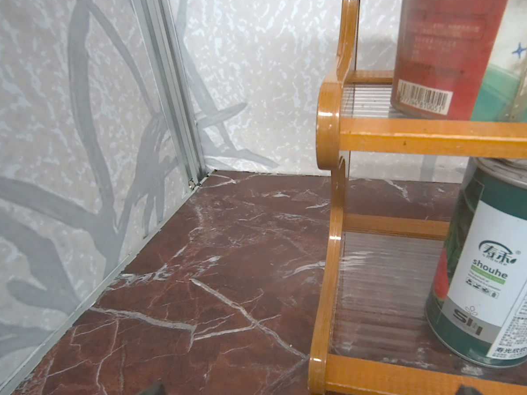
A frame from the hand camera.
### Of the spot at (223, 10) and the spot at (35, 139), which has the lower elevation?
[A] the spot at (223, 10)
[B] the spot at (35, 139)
[B]

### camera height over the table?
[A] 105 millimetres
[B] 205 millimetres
[B]

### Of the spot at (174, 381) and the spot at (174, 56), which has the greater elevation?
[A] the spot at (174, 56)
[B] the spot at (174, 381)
[A]

